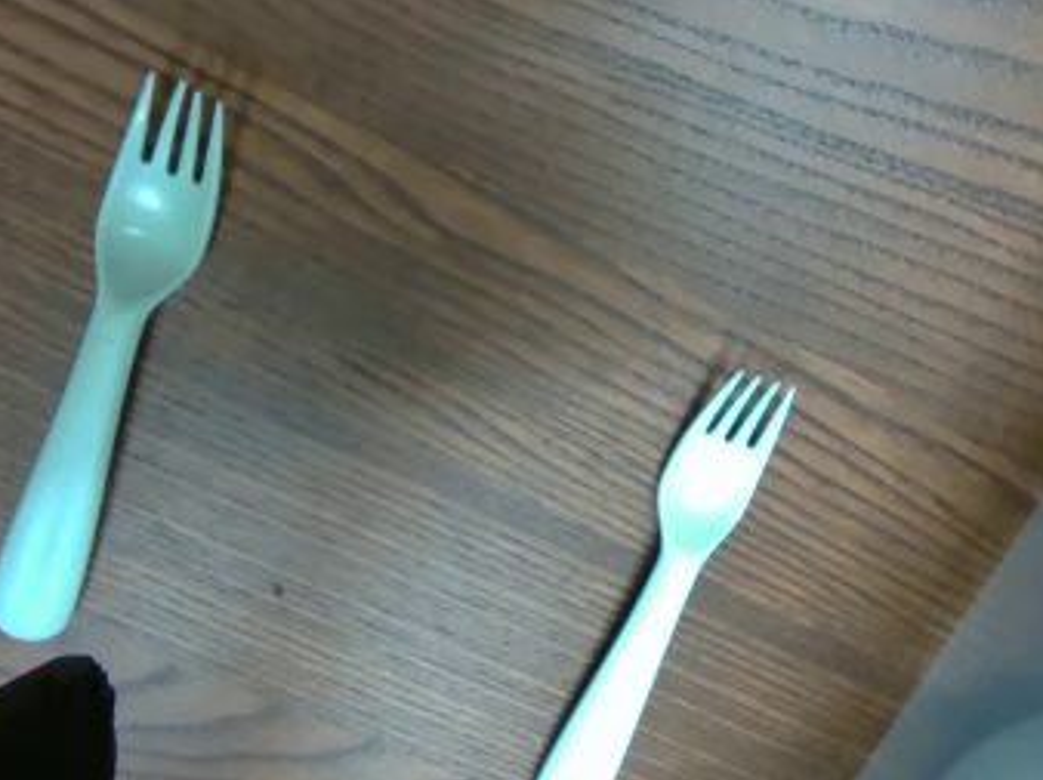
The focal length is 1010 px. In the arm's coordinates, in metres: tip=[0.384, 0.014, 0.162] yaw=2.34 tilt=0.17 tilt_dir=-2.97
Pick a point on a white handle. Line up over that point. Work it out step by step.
White handle: at (47, 541)
Where the gripper would land: (543, 283)
Gap right in the image ≈ -0.129 m
Gap up in the image ≈ -0.066 m
Image right, in the arm's axes = (cos(yaw), sin(yaw)) = (cos(2.34), sin(2.34)) = (-0.696, 0.718)
Image up, in the arm's axes = (-sin(yaw), cos(yaw)) = (-0.718, -0.696)
Move = gap right × image right + gap up × image up = -0.129 × (-0.696, 0.718) + (-0.066) × (-0.718, -0.696) = (0.137, -0.047) m
Target = tip + move = (0.384, 0.014) + (0.137, -0.047) = (0.521, -0.033) m
Length of the move = √(0.137² + (-0.047)²) = 0.145 m
Lined up before the move (within 0.02 m)? 0.145 ≥ 0.02, so no
